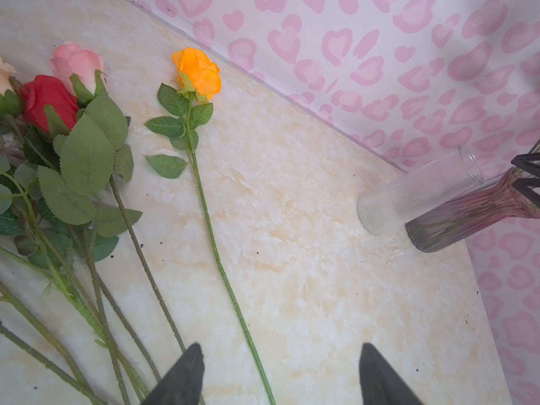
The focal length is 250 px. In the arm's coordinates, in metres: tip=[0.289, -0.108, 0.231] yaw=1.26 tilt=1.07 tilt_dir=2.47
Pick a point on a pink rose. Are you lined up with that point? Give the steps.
Pink rose: pixel (77, 60)
Spot straight below the gripper: (160, 362)
Offset right in the picture ≈ -0.149 m
Offset up in the picture ≈ 0.272 m
Picture right, in the arm's axes = (cos(yaw), sin(yaw)) = (cos(1.26), sin(1.26)) = (0.306, 0.952)
Picture up, in the arm's axes = (-sin(yaw), cos(yaw)) = (-0.952, 0.306)
Move = offset right × picture right + offset up × picture up = -0.149 × (0.306, 0.952) + 0.272 × (-0.952, 0.306) = (-0.305, -0.059) m
New position = tip + move = (0.289, -0.108) + (-0.305, -0.059) = (-0.016, -0.167) m
Distance to move = √((-0.305)² + (-0.059)²) = 0.311 m
Lined up (within 0.02 m)? 0.311 ≥ 0.02, so no
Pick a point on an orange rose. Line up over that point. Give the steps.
Orange rose: pixel (200, 80)
Spot straight below the gripper: (160, 362)
Offset right in the picture ≈ -0.023 m, after correcting for the viewing angle (in raw pixels, the point is right of the landing spot)
Offset up in the picture ≈ 0.342 m
Picture right, in the arm's axes = (cos(yaw), sin(yaw)) = (cos(1.26), sin(1.26)) = (0.306, 0.952)
Picture up, in the arm's axes = (-sin(yaw), cos(yaw)) = (-0.952, 0.306)
Move = offset right × picture right + offset up × picture up = -0.023 × (0.306, 0.952) + 0.342 × (-0.952, 0.306) = (-0.333, 0.083) m
New position = tip + move = (0.289, -0.108) + (-0.333, 0.083) = (-0.044, -0.025) m
Distance to move = √((-0.333)² + 0.083²) = 0.343 m
Already lined up (within 0.02 m)? 0.343 ≥ 0.02, so no
